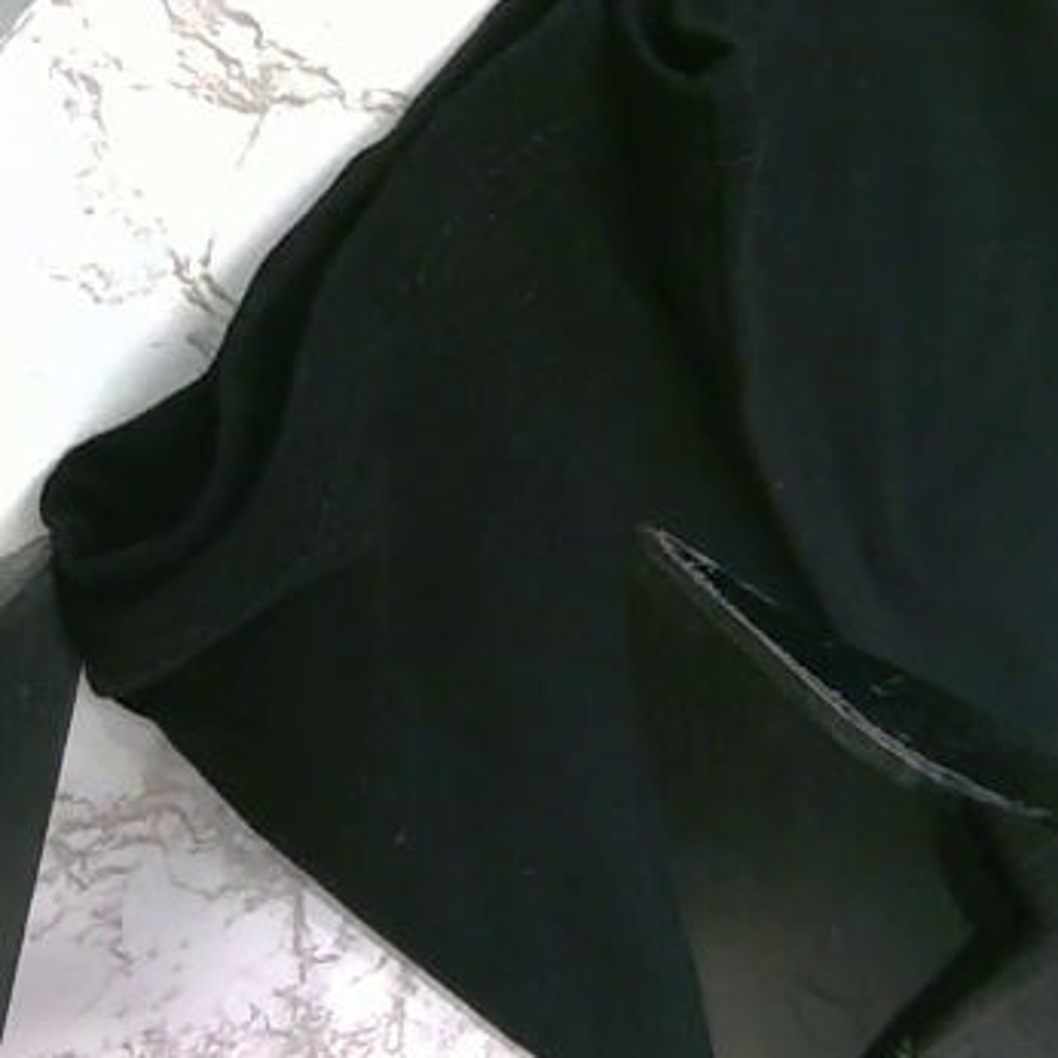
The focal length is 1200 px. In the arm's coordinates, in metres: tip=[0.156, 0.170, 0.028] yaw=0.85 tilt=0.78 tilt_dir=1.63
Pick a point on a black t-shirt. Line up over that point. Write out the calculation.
Black t-shirt: pixel (765, 261)
Spot straight below the gripper: (275, 532)
Offset right in the picture ≈ 0.097 m
Offset up in the picture ≈ 0.025 m
Picture right, in the arm's axes = (cos(yaw), sin(yaw)) = (cos(0.85), sin(0.85)) = (0.660, 0.751)
Picture up, in the arm's axes = (-sin(yaw), cos(yaw)) = (-0.751, 0.660)
Move = offset right * picture right + offset up * picture up = 0.097 * (0.660, 0.751) + 0.025 * (-0.751, 0.660) = (0.045, 0.089) m
New position = tip + move = (0.156, 0.170) + (0.045, 0.089) = (0.201, 0.259) m
Length of the move = sqrt(0.045^2 + 0.089^2) = 0.100 m
Lined up before the move (within 0.02 m)? 0.100 >= 0.02, so no
